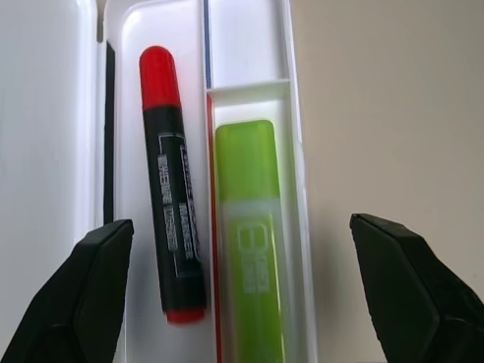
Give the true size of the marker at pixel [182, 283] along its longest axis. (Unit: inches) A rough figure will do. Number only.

5

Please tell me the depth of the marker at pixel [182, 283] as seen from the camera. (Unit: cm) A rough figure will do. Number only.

15

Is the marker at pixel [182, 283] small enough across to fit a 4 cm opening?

yes

